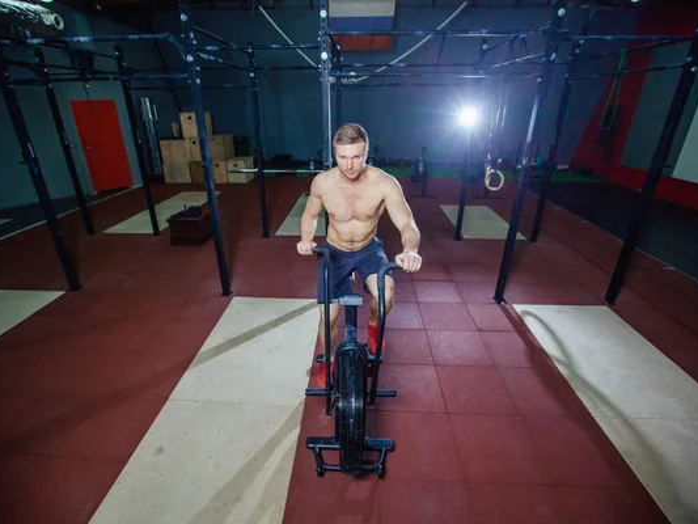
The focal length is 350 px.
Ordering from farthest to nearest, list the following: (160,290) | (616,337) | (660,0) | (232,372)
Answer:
1. (660,0)
2. (160,290)
3. (616,337)
4. (232,372)

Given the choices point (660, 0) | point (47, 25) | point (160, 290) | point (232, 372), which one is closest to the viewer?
point (232, 372)

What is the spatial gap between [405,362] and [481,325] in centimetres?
99

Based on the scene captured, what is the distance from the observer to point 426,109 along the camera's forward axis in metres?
11.0

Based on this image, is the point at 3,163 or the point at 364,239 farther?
the point at 3,163

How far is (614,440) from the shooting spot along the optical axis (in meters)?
2.24

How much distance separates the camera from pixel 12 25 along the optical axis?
515 centimetres

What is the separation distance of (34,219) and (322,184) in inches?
265

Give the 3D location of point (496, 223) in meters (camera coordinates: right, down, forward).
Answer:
(2.70, -0.71, 6.38)

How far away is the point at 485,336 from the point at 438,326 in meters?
0.43

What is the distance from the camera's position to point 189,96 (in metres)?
11.1

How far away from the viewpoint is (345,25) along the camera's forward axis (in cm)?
904

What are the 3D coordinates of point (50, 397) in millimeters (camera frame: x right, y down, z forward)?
(-2186, 991, 2496)

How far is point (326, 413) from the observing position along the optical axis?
2.14 meters

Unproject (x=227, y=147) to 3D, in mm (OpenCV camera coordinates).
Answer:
(-3342, -3145, 9425)

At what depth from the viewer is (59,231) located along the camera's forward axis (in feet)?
12.2

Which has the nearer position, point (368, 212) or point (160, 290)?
point (368, 212)

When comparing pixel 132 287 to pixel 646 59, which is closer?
pixel 132 287

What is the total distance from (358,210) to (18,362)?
3.07 meters

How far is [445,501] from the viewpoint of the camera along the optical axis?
188 centimetres

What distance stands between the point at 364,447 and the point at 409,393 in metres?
0.61

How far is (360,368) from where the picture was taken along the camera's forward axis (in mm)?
1863

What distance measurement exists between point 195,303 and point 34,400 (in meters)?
1.49
